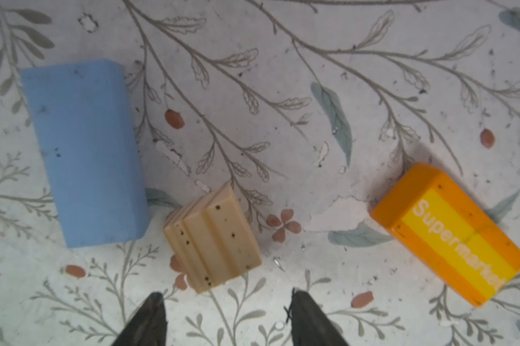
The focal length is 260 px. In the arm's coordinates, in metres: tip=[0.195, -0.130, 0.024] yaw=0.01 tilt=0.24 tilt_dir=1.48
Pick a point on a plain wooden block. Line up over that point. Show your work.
Plain wooden block: at (213, 237)
Spot straight below the gripper: (228, 290)
Error right in the image ≈ -0.006 m
Error up in the image ≈ 0.022 m
Image right, in the arm's axes = (cos(yaw), sin(yaw)) = (cos(0.01), sin(0.01)) = (1.000, 0.010)
Image up, in the arm's axes = (-sin(yaw), cos(yaw)) = (-0.010, 1.000)
Move = error right × image right + error up × image up = -0.006 × (1.000, 0.010) + 0.022 × (-0.010, 1.000) = (-0.006, 0.022) m
Target = tip + move = (0.195, -0.130) + (-0.006, 0.022) = (0.189, -0.108) m
Distance to move = √((-0.006)² + 0.022²) = 0.023 m
Lined up to begin with (within 0.02 m)? 0.023 ≥ 0.02, so no
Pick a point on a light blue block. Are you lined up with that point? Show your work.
Light blue block: at (86, 153)
Spot straight below the gripper: (228, 290)
Error right in the image ≈ -0.048 m
Error up in the image ≈ 0.052 m
Image right, in the arm's axes = (cos(yaw), sin(yaw)) = (cos(0.01), sin(0.01)) = (1.000, 0.010)
Image up, in the arm's axes = (-sin(yaw), cos(yaw)) = (-0.010, 1.000)
Move = error right × image right + error up × image up = -0.048 × (1.000, 0.010) + 0.052 × (-0.010, 1.000) = (-0.049, 0.052) m
Target = tip + move = (0.195, -0.130) + (-0.049, 0.052) = (0.146, -0.078) m
Distance to move = √((-0.049)² + 0.052²) = 0.071 m
Lined up (within 0.02 m)? 0.071 ≥ 0.02, so no
